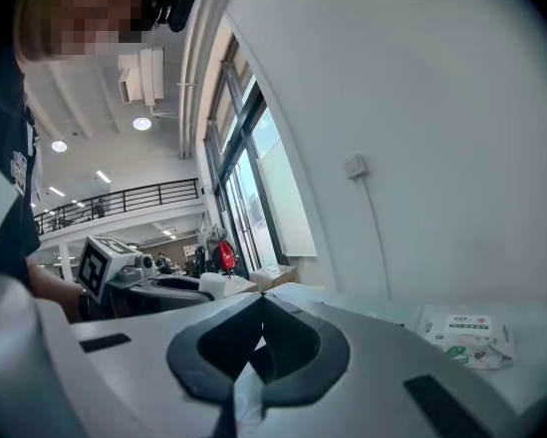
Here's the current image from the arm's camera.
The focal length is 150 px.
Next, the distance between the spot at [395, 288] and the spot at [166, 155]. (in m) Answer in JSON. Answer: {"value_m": 6.17}
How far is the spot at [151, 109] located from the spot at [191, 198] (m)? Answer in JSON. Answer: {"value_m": 3.06}
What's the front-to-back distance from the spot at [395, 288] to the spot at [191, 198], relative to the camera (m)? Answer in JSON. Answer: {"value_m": 4.09}
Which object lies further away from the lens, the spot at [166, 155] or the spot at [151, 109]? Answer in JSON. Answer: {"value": "spot at [166, 155]"}
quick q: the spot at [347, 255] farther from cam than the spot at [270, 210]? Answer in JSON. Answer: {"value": false}
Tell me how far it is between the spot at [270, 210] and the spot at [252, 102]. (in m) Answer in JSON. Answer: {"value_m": 1.37}
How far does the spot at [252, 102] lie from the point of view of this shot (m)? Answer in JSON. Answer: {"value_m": 1.57}
